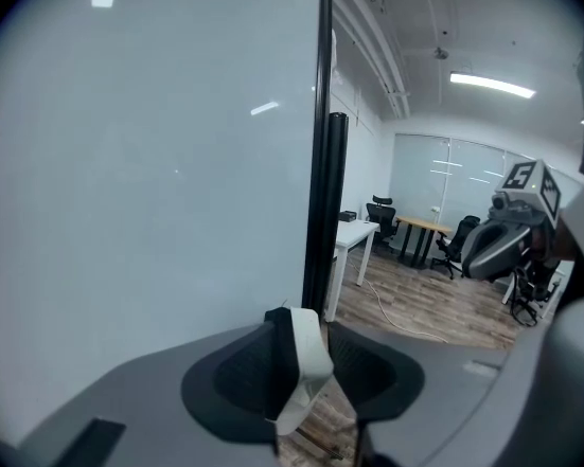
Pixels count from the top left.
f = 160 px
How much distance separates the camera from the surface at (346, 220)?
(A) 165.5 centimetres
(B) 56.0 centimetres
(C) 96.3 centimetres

(A)

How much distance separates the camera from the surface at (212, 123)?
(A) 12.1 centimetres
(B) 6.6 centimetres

(B)

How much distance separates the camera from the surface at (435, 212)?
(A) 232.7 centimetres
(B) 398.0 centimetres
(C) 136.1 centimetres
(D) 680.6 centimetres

(A)

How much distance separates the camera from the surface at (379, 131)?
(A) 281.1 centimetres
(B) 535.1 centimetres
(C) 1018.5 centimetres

(A)

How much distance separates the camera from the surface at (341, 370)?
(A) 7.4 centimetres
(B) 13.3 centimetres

(A)

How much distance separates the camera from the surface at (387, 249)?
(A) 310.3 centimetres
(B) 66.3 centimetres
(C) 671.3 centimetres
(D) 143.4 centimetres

(A)

